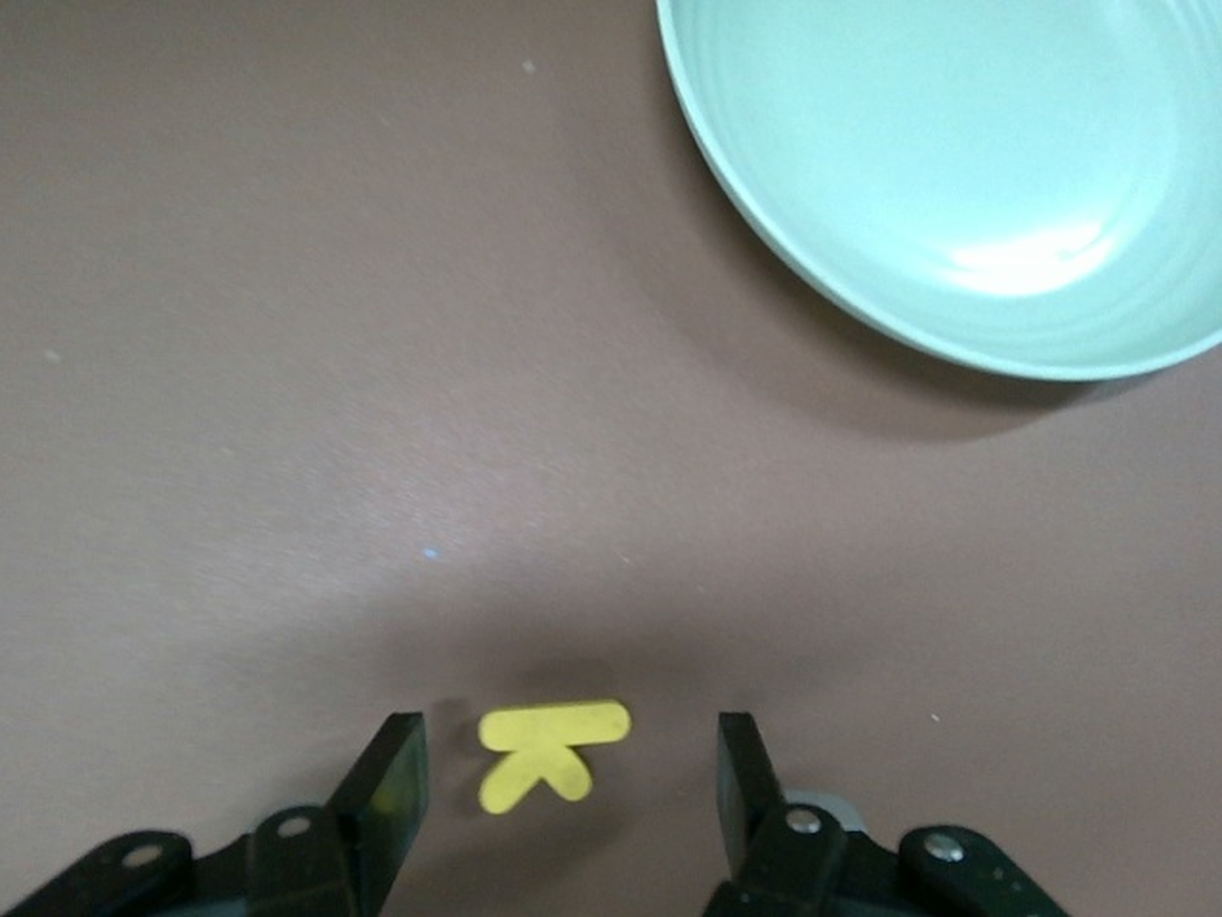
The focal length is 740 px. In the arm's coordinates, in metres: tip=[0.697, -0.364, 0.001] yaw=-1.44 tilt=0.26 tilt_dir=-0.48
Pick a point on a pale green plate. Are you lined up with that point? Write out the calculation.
Pale green plate: at (764, 115)
Spot straight below the gripper: (568, 742)
Gap right in the picture ≈ 0.057 m
Gap up in the picture ≈ 0.164 m
Picture right, in the arm's axes = (cos(yaw), sin(yaw)) = (cos(-1.44), sin(-1.44)) = (0.130, -0.991)
Picture up, in the arm's axes = (-sin(yaw), cos(yaw)) = (0.991, 0.130)
Move = gap right · picture right + gap up · picture up = 0.057 · (0.130, -0.991) + 0.164 · (0.991, 0.130) = (0.170, -0.035) m
Goal = tip + move = (0.697, -0.364) + (0.170, -0.035) = (0.867, -0.399) m
Distance to move = √(0.170² + (-0.035)²) = 0.174 m
Lined up (within 0.02 m)? 0.174 ≥ 0.02, so no
